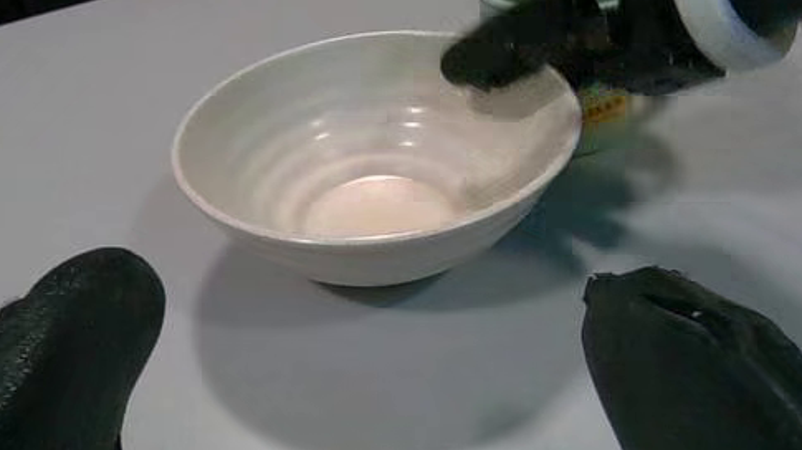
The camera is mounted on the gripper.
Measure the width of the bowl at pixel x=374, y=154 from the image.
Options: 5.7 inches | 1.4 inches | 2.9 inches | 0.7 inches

5.7 inches

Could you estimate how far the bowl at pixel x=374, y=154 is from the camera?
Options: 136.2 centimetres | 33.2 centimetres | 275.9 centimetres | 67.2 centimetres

33.2 centimetres

